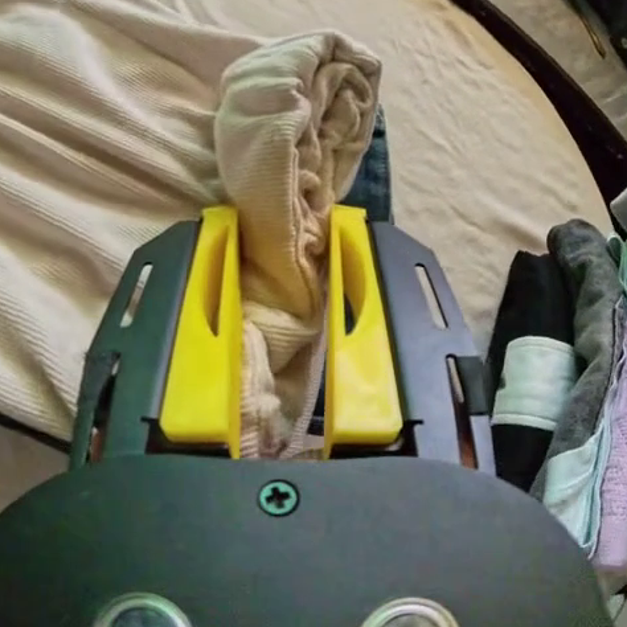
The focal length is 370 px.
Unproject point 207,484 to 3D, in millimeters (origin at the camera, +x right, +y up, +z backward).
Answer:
(-15, -27, -53)

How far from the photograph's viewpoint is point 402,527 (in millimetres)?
52

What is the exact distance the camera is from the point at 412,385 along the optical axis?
0.075 meters

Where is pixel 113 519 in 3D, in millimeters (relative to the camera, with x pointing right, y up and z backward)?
(-28, -33, -48)

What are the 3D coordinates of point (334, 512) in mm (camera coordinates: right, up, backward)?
(4, -30, -53)

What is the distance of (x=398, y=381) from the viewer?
7.6cm

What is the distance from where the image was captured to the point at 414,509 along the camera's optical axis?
0.175ft

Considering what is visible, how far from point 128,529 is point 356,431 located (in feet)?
0.136

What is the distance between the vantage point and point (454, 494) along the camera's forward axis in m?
0.055

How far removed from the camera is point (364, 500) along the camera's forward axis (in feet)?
0.177

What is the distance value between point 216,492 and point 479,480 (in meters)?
0.041

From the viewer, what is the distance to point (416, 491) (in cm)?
5.5

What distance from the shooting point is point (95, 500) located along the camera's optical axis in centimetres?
4.9

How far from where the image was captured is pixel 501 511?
53 millimetres

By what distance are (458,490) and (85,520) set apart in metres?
0.056

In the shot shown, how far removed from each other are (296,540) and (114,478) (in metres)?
0.029
